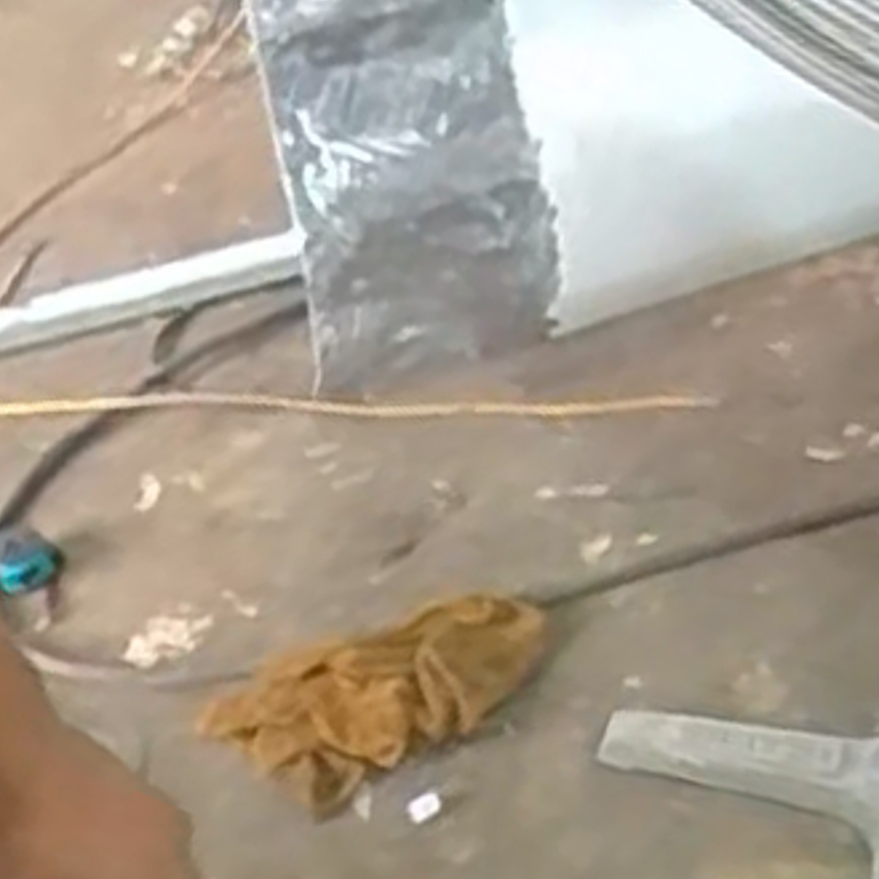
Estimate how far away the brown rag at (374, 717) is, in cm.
172.7
